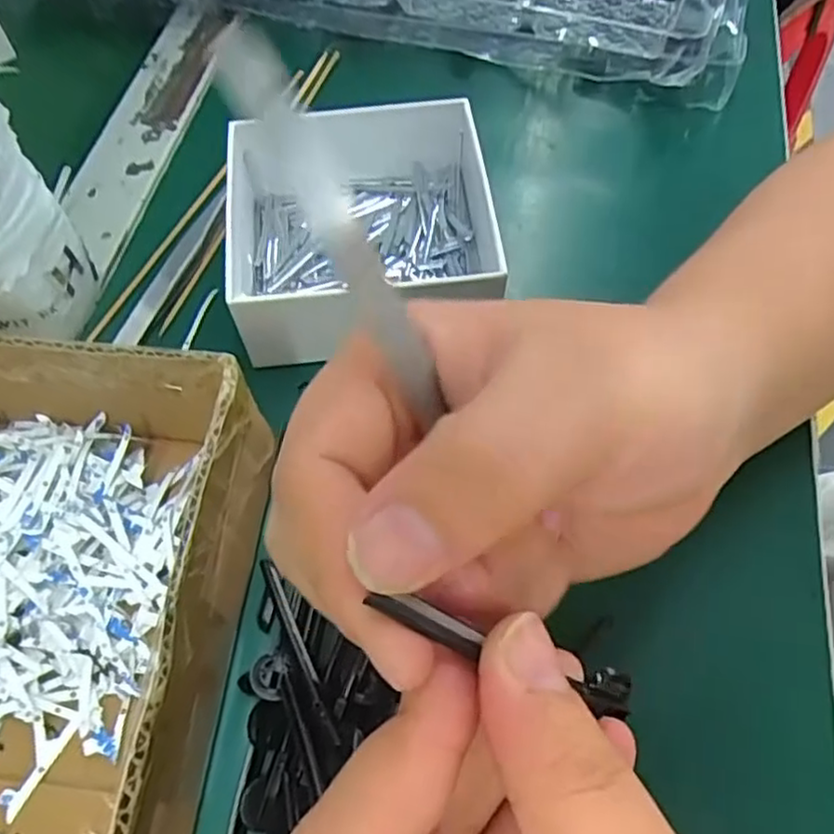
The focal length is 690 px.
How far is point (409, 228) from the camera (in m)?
0.27
